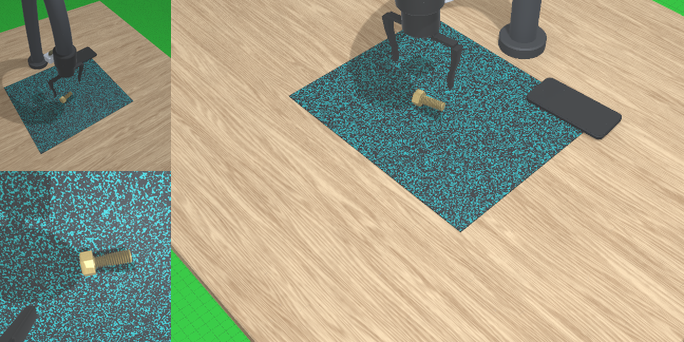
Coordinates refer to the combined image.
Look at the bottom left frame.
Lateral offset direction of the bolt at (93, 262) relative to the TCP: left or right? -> Left.
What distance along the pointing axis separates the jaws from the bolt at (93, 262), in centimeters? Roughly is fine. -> Approximately 6cm.
